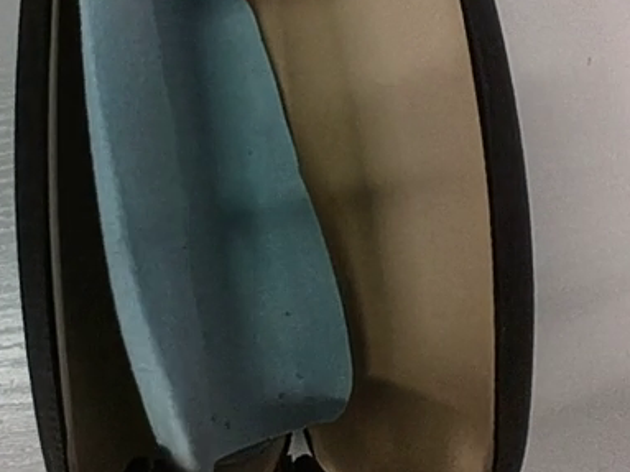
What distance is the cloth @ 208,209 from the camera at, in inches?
Depth: 4.3 in.

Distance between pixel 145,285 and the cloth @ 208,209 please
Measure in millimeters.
That's roughly 29 mm.

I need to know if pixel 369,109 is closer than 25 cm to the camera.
yes

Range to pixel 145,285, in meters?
I'd say 0.085 m.

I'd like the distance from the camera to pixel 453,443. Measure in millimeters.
I'd estimate 95 mm.

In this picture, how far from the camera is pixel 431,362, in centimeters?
Looks like 9.9 cm.

